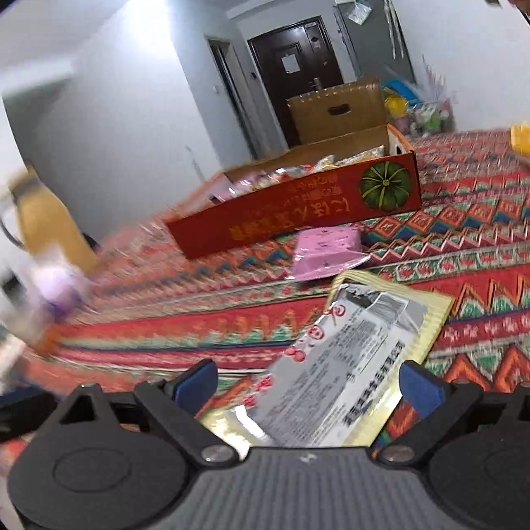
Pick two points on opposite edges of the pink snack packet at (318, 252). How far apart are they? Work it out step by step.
True span: about 6.2 cm
Edge pixels: (293, 257), (361, 245)
Span in the image = sqrt((361 - 293)^2 + (257 - 245)^2) = 69 px
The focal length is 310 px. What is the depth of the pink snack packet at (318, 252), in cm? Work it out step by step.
Depth = focal length * true span / span in the image = 310 * 6.2 / 69 = 27.9 cm
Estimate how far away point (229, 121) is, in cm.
292.6
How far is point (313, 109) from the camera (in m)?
1.099
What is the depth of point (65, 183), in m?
2.848
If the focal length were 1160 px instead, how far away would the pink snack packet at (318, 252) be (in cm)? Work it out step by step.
Depth = focal length * true span / span in the image = 1160 * 6.2 / 69 = 104.2 cm
